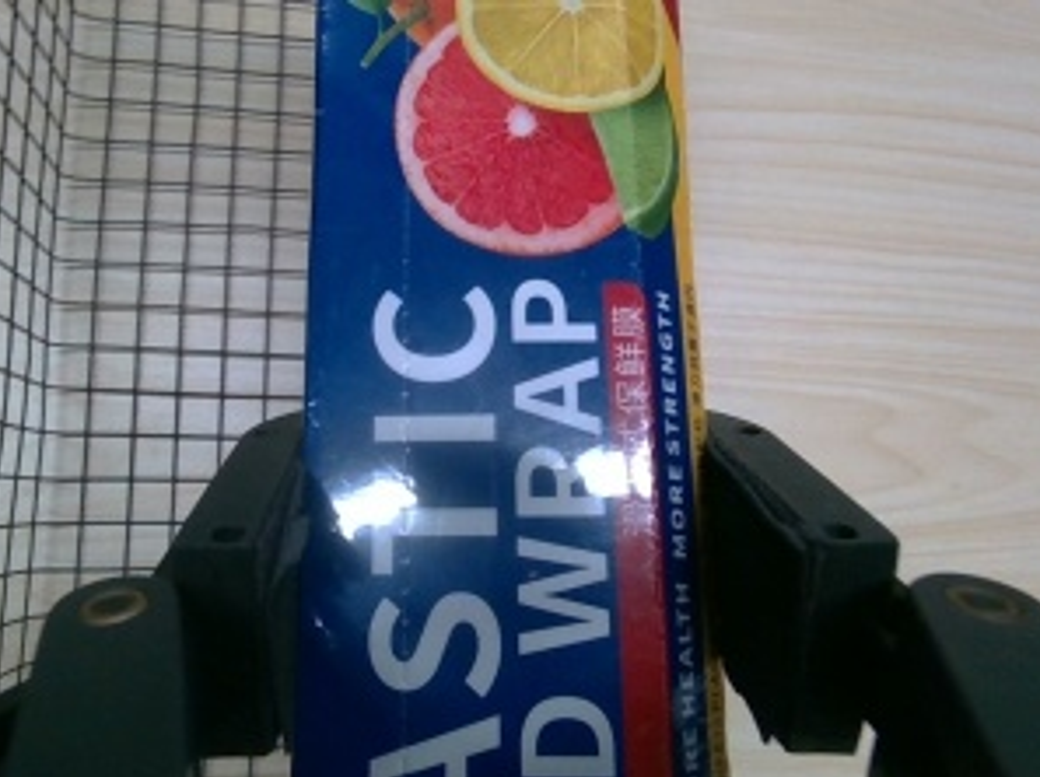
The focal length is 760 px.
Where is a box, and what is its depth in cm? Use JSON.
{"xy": [512, 684], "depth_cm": 7.1}
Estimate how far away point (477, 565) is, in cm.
7.4
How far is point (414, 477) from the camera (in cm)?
7.5
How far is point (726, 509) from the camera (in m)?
0.081
